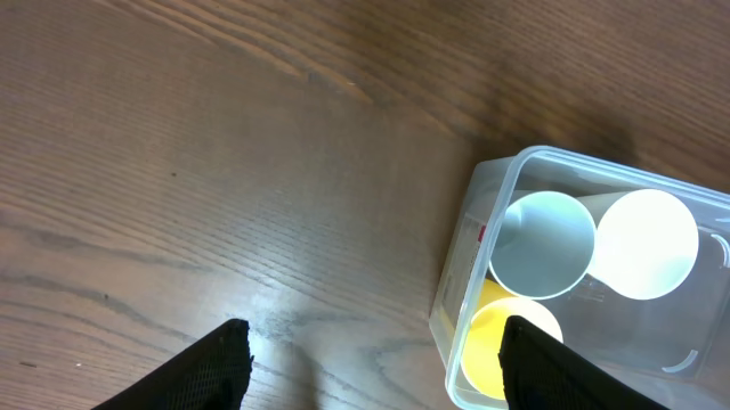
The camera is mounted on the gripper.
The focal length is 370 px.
<question>Looking at this frame, should the TCP go left to align with the yellow cup?</question>
<answer>no</answer>
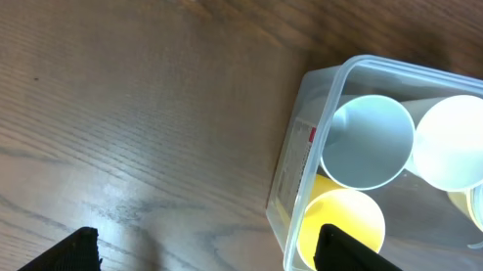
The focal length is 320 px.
<question>Looking at this frame, should the TCP go left to align with the yellow cup located at x=340, y=206?</question>
<answer>no</answer>
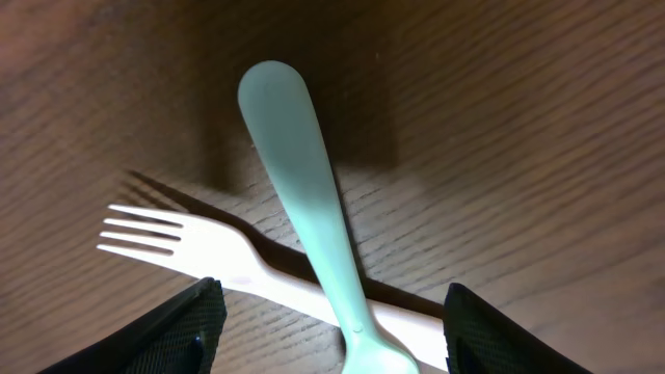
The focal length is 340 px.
<question>Looking at this frame, should the TCP go left to align with the green spoon?</question>
<answer>yes</answer>
